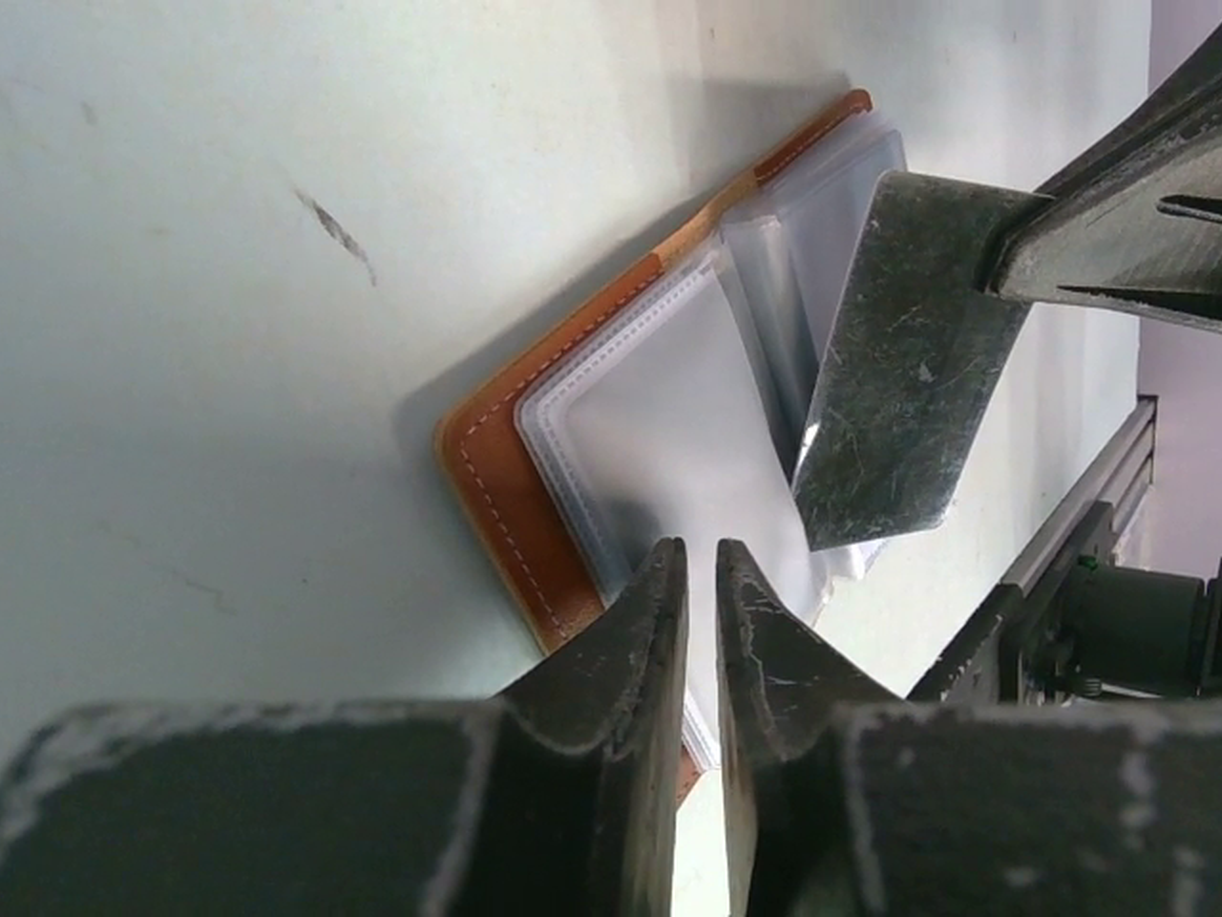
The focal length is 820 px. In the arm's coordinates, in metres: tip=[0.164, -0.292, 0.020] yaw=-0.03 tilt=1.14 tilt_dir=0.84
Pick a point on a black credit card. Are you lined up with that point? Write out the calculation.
Black credit card: pixel (896, 363)
Going straight down, the gripper lands at: (627, 547)
Offset right in the image ≈ 0.051 m
Offset up in the image ≈ 0.036 m
Image right, in the arm's axes = (cos(yaw), sin(yaw)) = (cos(-0.03), sin(-0.03)) = (1.000, -0.030)
Image up, in the arm's axes = (-sin(yaw), cos(yaw)) = (0.030, 1.000)
Move = offset right · image right + offset up · image up = 0.051 · (1.000, -0.030) + 0.036 · (0.030, 1.000) = (0.052, 0.034) m
Target = tip + move = (0.164, -0.292) + (0.052, 0.034) = (0.216, -0.258) m
Length of the move = √(0.052² + 0.034²) = 0.062 m
Lined up (within 0.02 m)? 0.062 ≥ 0.02, so no
